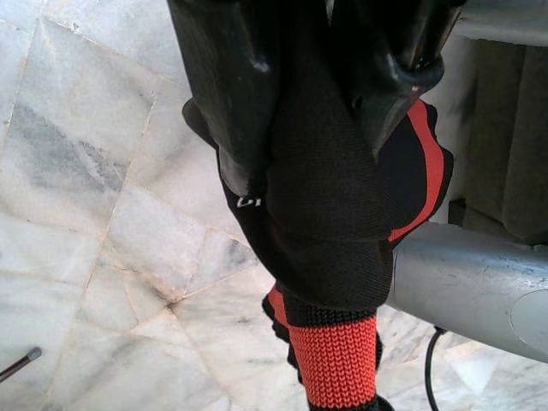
Question: The spot at (331,254) — depth, in meters? Number only.
Answer: 0.07

Question: The spot at (512,285) — depth, in meters? Number only.
Answer: 0.23

Question: The spot at (44,350) — depth, in meters? Number only.
Answer: 0.89

Question: The spot at (459,82) — depth, in meters? Number only.
Answer: 0.87

Question: The spot at (91,229) — depth, in meters? Number only.
Answer: 0.81

Question: The spot at (114,396) — depth, in meters? Number only.
Answer: 0.99

Question: distance camera the spot at (251,342)
Answer in meters. Number only.
Answer: 1.02

